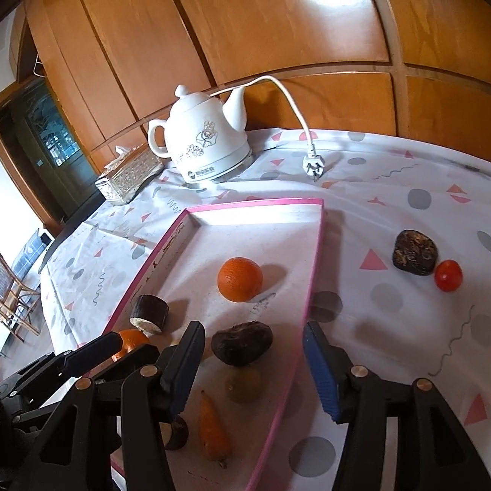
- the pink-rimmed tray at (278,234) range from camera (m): 0.250
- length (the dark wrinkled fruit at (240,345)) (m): 0.043
